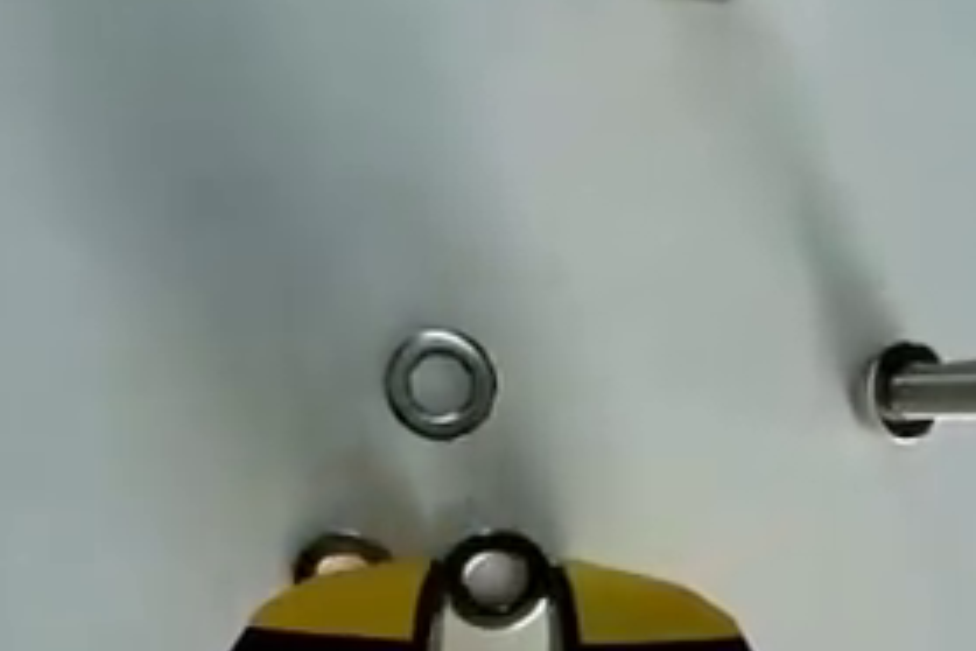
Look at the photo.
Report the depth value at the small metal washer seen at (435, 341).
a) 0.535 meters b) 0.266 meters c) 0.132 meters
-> c) 0.132 meters
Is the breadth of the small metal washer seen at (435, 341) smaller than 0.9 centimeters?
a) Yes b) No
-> b) No
